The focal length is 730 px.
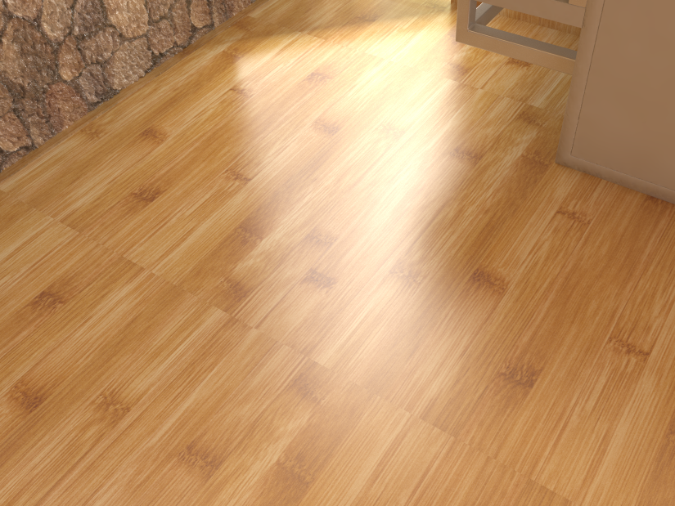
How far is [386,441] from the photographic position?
1078 mm

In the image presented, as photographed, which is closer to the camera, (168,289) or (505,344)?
(505,344)

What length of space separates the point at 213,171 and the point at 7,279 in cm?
45

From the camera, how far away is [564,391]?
1.12 metres

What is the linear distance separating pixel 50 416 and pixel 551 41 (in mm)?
1435

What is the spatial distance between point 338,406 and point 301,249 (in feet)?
1.15

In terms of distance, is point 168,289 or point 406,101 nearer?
point 168,289

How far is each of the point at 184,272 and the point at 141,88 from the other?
65cm

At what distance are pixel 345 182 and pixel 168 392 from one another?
1.88 feet

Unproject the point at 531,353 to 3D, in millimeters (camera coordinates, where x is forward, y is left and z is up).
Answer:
(1172, -315, -164)

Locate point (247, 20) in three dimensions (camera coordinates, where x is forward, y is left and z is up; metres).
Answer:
(1.98, 0.24, 0.63)

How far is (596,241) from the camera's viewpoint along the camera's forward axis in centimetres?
134

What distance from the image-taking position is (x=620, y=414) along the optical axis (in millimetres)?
1086

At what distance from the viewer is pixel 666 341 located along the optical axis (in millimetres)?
1172

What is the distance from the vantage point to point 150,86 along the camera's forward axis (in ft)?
5.86

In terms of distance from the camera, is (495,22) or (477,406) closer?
(477,406)

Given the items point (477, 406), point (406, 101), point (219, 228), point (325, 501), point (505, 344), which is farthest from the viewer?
point (406, 101)

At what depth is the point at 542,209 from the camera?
4.60 ft

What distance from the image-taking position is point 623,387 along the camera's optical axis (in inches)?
44.0

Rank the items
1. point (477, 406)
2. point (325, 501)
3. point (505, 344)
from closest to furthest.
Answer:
point (325, 501)
point (477, 406)
point (505, 344)

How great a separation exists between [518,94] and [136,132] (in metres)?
0.88

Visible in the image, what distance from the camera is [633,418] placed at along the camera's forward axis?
1.08m

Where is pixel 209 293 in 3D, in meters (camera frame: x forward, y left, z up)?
(1.31, 0.23, -0.07)
